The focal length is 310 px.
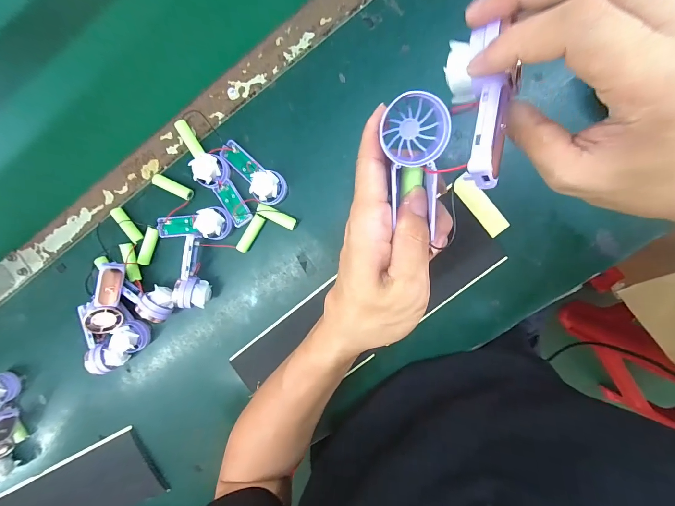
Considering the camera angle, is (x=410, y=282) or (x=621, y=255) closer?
(x=410, y=282)

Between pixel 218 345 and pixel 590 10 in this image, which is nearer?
pixel 590 10

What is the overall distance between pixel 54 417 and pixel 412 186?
64.1 centimetres

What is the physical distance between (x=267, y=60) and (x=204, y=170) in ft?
0.49

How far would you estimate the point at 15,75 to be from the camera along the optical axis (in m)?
0.44

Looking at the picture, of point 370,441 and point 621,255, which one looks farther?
point 621,255

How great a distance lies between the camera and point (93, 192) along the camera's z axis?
1.326ft

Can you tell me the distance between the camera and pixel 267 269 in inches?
15.32

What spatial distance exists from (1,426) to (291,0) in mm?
760

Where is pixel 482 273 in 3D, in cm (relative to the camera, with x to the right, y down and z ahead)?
(16.7, 2.4, 35.4)

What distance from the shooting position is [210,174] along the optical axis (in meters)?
0.35

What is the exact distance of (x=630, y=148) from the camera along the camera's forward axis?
0.14 meters

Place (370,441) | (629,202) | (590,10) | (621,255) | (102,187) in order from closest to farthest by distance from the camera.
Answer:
1. (590,10)
2. (629,202)
3. (370,441)
4. (621,255)
5. (102,187)

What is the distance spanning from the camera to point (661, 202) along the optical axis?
0.500ft

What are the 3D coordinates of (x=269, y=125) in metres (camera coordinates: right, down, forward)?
(-0.082, -0.155, 0.370)

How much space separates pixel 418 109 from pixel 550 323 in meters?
1.14

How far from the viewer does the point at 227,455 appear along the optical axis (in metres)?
0.32

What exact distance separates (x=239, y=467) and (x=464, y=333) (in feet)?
0.92

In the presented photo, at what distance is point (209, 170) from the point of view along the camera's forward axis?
1.155 ft

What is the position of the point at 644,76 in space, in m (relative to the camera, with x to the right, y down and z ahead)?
(0.114, -0.066, 0.114)

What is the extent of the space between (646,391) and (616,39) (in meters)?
1.46

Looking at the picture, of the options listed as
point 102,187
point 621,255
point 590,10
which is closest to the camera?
point 590,10

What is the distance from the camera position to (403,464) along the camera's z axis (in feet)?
0.86
